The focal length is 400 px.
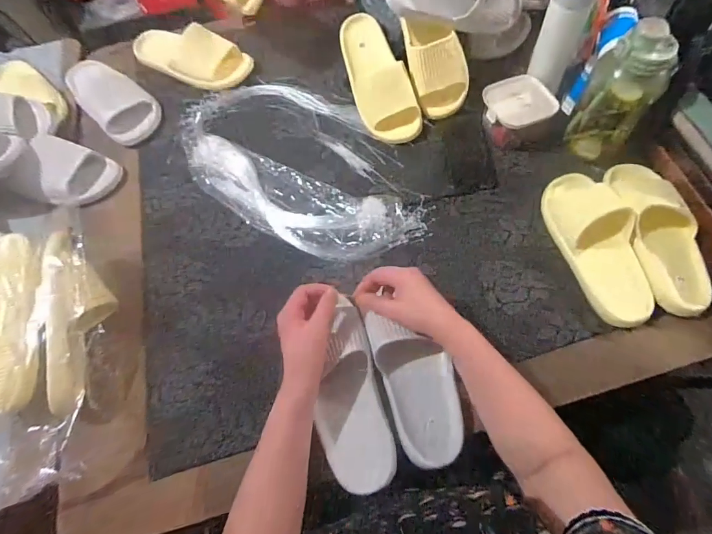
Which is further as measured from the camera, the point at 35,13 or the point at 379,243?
the point at 35,13

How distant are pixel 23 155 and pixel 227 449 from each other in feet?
2.037

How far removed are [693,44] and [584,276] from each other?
1.266 feet

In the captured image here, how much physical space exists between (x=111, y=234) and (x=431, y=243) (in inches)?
21.72

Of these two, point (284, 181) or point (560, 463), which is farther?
point (284, 181)

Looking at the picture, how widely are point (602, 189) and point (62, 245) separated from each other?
802 mm

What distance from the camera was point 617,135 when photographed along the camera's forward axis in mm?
615

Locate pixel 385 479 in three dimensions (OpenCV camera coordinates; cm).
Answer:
(3.8, 26.1, 48.8)

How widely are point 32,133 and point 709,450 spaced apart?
1.717 m

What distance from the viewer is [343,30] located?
2.472 feet

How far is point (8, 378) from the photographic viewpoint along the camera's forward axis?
1.744 ft

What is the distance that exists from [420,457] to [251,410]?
0.794 ft

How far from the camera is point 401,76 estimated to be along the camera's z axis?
2.335ft

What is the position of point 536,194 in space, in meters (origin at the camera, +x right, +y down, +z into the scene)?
(0.308, -0.122, 0.653)

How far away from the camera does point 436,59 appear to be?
0.696 meters

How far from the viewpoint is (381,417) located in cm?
52.0

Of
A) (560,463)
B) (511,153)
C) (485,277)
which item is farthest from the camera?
(511,153)

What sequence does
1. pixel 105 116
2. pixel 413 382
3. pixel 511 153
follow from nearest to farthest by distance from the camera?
1. pixel 413 382
2. pixel 511 153
3. pixel 105 116

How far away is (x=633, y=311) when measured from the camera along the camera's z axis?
0.532 metres

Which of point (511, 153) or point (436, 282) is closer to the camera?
point (436, 282)

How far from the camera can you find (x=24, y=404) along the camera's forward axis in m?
0.553

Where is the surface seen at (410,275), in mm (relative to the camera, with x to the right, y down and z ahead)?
(72, 11, 509)

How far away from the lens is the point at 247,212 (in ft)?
2.252
